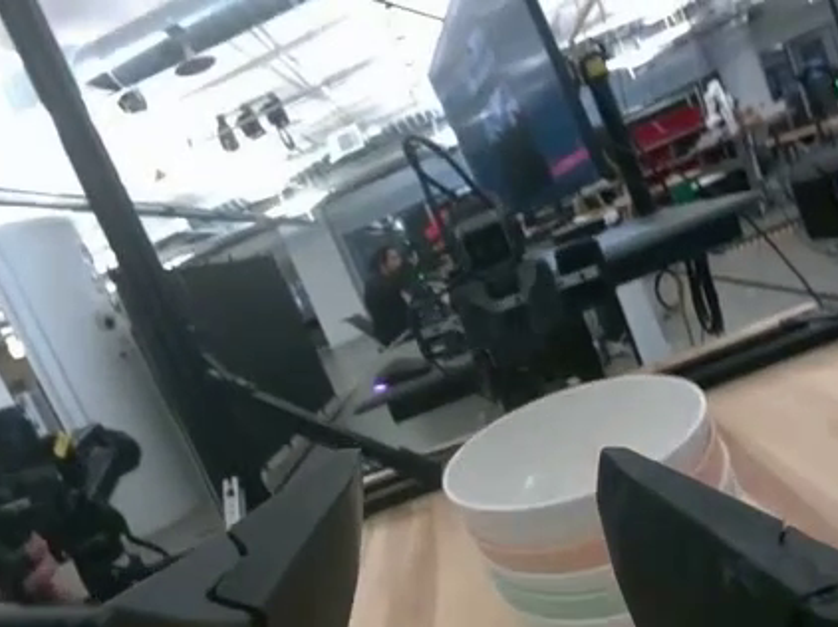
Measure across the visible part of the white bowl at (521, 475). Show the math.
Actual size ≈ 13.8 cm
Edge pixels: (462, 516), (706, 405)
Apparent size = √((706 - 462)² + (516 - 405)²) = 268 px
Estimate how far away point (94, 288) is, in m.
4.226
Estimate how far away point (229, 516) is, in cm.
74.5
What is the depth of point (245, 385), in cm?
78.2
